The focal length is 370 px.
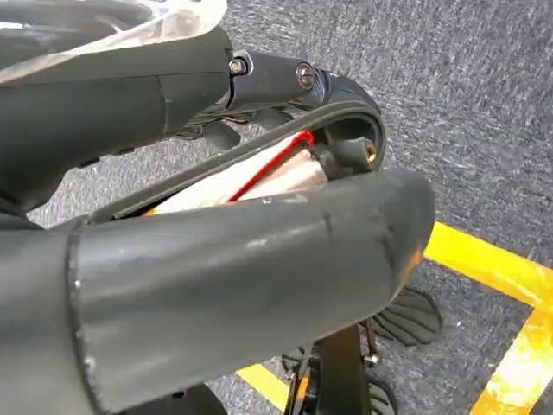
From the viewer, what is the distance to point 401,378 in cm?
54.5

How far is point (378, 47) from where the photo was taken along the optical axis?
540 mm

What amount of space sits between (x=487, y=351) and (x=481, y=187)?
0.718ft

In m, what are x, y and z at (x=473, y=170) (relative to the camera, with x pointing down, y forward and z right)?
(-0.049, 0.482, 0.260)

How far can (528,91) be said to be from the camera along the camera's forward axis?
0.445 metres

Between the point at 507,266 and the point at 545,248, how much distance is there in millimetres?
48

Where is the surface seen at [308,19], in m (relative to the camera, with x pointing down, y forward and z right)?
(-0.304, 0.597, 0.053)

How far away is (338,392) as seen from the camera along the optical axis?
11.83 inches

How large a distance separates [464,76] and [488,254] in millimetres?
237

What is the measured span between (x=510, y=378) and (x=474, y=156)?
0.293m

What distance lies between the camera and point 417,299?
0.522 meters

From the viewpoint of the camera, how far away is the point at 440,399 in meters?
0.516

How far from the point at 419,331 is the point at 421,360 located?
0.046 metres

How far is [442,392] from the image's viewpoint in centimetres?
51.4

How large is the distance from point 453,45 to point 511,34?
0.067 metres

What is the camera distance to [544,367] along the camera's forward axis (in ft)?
1.469

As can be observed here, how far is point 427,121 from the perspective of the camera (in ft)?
1.673

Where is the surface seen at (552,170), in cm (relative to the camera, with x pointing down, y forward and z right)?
(-4.4, 43.6, 33.4)
